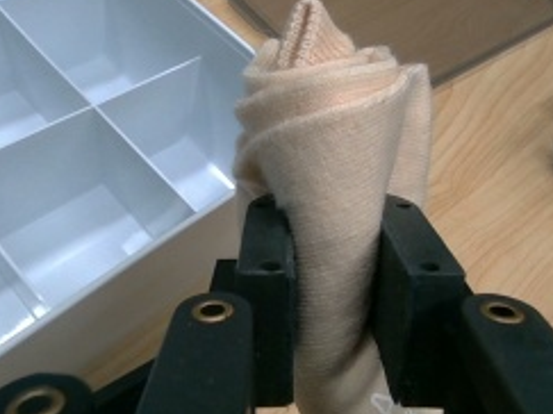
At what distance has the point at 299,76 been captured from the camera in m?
0.081

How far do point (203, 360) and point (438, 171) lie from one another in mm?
276

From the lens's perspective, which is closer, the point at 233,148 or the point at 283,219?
the point at 283,219

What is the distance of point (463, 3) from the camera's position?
430 mm

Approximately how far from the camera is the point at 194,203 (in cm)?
25.7

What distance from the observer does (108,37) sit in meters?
0.287

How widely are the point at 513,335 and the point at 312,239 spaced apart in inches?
1.41

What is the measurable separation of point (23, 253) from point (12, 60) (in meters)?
0.101

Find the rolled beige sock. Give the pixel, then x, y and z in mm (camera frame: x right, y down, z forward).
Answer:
[344,160], at (11, -8, 83)

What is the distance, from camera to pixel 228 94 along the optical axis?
236 mm

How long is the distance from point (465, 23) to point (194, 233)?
345mm

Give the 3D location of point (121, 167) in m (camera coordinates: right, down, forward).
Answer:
(-0.068, -0.018, 0.218)

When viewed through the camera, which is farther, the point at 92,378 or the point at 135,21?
the point at 135,21

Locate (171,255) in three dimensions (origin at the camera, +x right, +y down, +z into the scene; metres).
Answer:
(-0.036, 0.017, 0.173)

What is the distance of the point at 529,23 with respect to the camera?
43.4cm

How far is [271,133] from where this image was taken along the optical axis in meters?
0.084

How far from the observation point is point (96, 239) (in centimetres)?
23.2

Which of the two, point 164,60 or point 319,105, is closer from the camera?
point 319,105
